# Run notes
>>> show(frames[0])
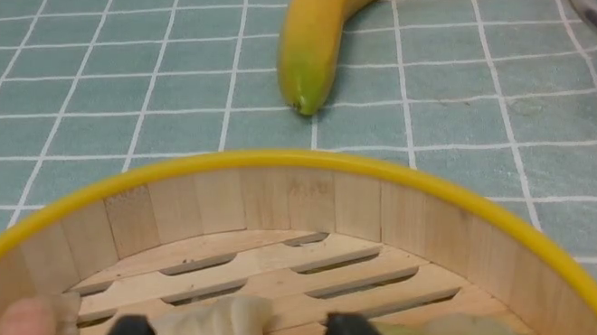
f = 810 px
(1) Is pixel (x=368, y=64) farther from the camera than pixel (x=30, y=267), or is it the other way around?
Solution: Pixel (x=368, y=64)
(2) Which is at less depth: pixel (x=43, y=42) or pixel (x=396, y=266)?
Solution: Pixel (x=396, y=266)
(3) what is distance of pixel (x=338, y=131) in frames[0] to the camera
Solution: Approx. 414 mm
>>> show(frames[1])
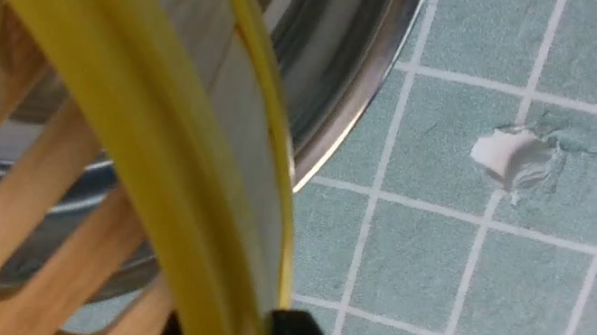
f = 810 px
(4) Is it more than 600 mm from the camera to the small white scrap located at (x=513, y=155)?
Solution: No
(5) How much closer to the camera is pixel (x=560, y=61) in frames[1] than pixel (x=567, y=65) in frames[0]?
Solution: 170 mm
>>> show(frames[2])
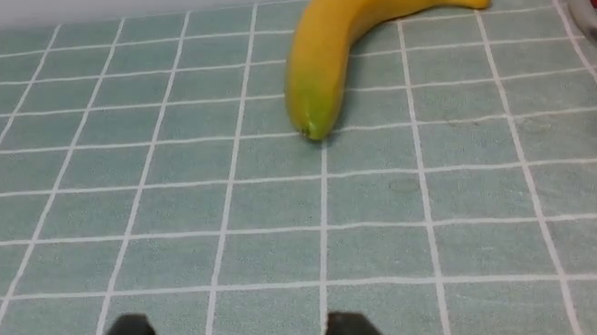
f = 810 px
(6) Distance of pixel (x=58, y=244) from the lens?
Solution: Approx. 383 mm
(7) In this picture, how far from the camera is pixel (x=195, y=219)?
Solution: Approx. 388 mm
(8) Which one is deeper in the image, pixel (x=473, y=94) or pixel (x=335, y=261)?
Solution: Pixel (x=473, y=94)
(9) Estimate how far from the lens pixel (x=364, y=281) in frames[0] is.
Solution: Approx. 327 mm
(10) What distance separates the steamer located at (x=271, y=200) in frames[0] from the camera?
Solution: Approx. 343 mm
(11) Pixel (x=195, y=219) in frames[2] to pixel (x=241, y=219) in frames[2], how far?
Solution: Approx. 23 mm
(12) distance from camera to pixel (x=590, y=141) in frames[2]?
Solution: Approx. 408 mm
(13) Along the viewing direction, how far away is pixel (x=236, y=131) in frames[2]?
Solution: Approx. 441 mm
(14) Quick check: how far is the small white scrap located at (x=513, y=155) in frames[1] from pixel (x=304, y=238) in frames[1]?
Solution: Approx. 78 mm
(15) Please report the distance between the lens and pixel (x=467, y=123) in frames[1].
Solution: Approx. 285 mm
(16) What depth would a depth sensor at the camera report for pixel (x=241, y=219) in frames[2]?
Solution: Approx. 385 mm
